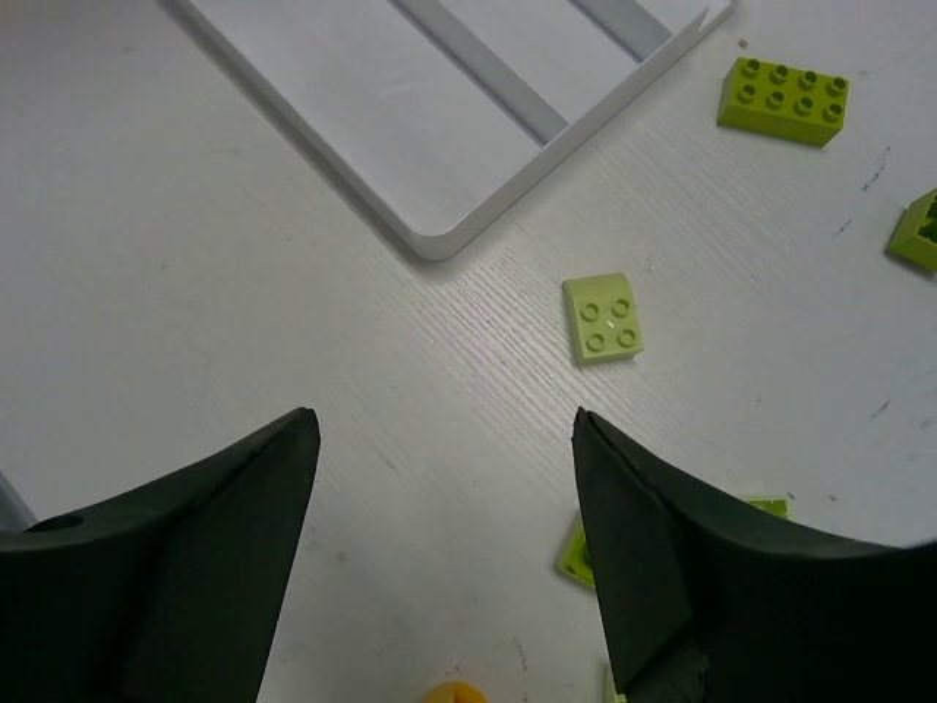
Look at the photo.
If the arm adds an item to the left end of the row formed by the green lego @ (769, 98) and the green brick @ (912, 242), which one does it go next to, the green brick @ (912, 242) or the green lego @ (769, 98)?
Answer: the green lego
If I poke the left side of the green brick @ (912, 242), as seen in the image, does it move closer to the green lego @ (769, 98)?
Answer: no
